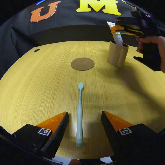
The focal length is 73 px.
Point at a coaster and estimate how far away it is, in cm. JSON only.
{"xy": [82, 63], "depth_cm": 29.1}
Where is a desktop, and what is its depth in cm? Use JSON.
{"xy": [31, 91], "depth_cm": 20.0}
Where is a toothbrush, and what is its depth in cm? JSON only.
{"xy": [79, 114], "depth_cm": 15.5}
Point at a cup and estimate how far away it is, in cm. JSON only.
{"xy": [117, 53], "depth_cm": 24.1}
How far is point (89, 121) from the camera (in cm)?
15.3
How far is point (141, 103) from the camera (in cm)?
17.5
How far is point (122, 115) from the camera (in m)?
0.16
